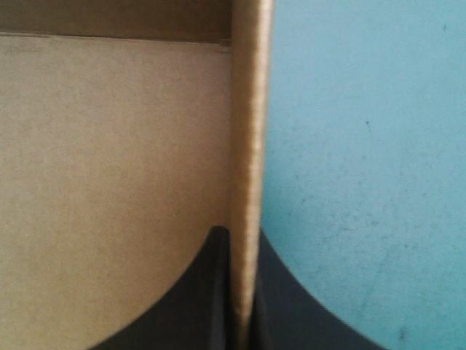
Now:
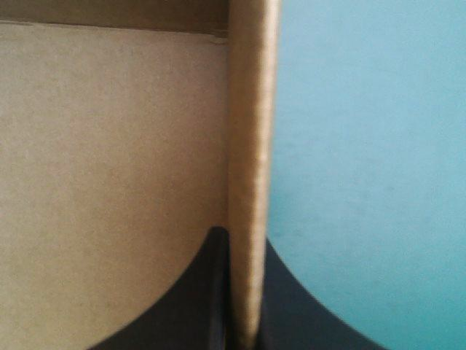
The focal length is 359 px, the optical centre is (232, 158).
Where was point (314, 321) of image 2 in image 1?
on the gripper
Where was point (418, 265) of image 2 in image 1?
out of view
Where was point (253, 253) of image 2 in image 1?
moved
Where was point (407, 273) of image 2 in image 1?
out of view
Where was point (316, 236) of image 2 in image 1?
[461, 231]
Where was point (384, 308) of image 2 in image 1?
out of view
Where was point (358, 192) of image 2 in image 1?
out of view
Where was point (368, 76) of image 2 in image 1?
out of view
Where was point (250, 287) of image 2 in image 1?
moved
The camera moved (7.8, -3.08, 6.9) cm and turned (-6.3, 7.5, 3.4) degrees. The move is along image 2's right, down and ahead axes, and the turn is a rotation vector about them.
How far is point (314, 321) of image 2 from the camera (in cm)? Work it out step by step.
Same point in image 1: it moves with the camera, so can't triangulate
Estimated depth ≈ 6.9 cm
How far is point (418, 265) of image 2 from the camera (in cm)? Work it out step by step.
Same point in image 1: out of view, so can't triangulate
Estimated depth ≈ 20.9 cm
